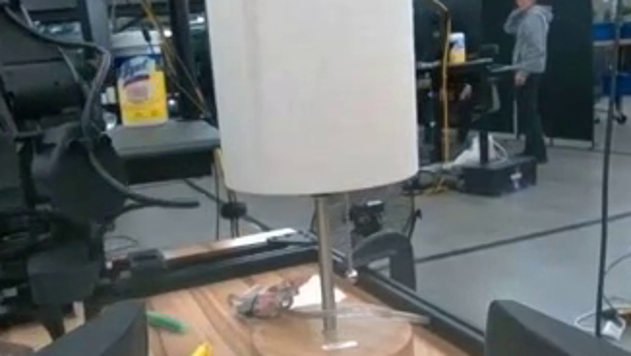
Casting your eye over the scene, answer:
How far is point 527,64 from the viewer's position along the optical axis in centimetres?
482.0

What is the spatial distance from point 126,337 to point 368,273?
25.59 inches

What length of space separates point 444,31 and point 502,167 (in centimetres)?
116.9

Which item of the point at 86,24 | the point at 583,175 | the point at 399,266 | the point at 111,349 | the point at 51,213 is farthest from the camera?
the point at 583,175

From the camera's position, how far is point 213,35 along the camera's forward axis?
444 mm

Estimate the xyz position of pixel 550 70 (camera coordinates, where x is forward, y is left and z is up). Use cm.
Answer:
(490.6, -174.2, 79.2)

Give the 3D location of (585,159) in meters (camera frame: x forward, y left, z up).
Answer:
(5.612, -2.304, 0.145)

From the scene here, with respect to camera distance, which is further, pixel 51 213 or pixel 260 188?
pixel 51 213

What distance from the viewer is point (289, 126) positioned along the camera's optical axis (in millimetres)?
424

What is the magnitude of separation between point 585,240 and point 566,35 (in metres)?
1.751

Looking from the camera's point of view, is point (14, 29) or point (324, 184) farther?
point (14, 29)

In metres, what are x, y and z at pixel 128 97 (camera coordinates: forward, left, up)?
(1.443, 0.437, 0.186)

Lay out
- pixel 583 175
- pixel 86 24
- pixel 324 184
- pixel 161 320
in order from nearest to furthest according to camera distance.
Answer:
pixel 324 184
pixel 161 320
pixel 86 24
pixel 583 175

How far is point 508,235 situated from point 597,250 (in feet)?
1.761

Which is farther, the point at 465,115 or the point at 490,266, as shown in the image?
the point at 465,115

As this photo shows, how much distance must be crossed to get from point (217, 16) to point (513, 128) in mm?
5089

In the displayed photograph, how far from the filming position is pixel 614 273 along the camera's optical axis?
3.166m

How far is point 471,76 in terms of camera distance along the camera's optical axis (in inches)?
203.81

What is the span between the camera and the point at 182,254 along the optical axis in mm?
875

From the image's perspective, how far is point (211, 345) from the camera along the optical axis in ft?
1.980

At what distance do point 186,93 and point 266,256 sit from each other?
0.791 meters

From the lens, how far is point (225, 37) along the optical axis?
431 mm

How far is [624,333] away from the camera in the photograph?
2536 mm
